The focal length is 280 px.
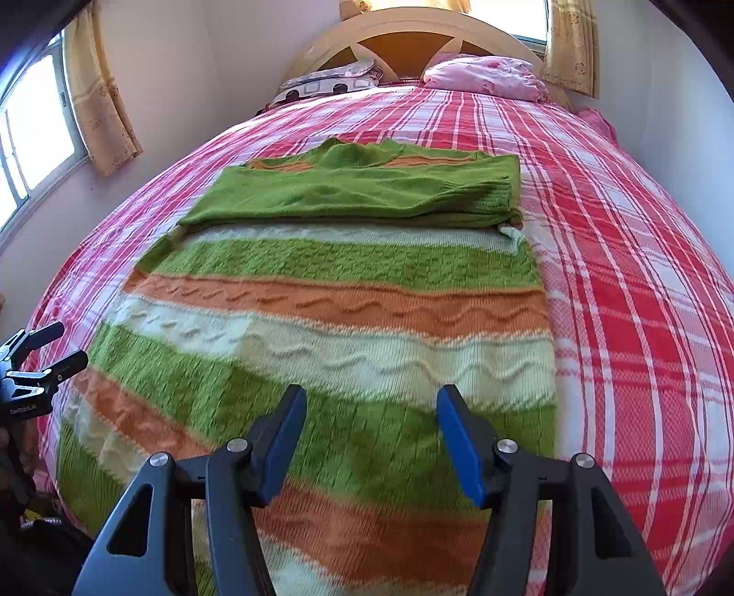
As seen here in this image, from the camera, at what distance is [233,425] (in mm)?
122

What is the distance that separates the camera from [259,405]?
0.420 feet

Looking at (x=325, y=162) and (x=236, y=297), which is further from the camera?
(x=325, y=162)

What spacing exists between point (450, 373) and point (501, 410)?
0.097 feet

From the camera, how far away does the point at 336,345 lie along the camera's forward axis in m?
0.15

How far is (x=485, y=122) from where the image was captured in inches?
18.68

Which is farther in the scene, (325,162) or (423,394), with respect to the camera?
(325,162)

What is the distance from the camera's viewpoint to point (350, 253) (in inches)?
7.77

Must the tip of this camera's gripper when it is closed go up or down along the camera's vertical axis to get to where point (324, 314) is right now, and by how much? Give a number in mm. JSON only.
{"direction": "up", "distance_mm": 37}

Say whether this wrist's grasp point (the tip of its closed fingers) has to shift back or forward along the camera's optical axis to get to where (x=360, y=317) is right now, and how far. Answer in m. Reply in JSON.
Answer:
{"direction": "forward", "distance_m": 0.026}

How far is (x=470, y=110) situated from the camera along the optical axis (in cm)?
55.1

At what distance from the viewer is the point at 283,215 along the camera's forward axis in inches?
9.30

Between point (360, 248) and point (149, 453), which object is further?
point (360, 248)

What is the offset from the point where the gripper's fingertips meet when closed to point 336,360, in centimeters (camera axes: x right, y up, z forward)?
(-1.8, 1.4, 1.1)

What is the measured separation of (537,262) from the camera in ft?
0.58

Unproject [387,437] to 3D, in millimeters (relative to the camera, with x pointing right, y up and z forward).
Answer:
(7, -51, 110)

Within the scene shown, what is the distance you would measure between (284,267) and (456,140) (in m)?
0.37

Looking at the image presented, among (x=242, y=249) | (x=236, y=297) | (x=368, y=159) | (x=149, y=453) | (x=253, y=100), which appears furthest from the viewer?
(x=253, y=100)

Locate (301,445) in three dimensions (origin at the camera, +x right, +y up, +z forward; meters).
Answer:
(-0.031, -0.059, 0.116)

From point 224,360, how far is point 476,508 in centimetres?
14.6

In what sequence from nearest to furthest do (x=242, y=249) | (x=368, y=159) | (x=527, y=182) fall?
1. (x=242, y=249)
2. (x=527, y=182)
3. (x=368, y=159)

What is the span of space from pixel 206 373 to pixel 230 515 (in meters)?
0.12

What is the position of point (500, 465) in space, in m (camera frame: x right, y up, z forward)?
(0.037, -0.043, 0.066)

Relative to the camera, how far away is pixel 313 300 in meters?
0.17

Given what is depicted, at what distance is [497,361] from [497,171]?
235mm

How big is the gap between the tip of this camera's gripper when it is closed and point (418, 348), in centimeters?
3.1

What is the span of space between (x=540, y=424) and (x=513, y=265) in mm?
111
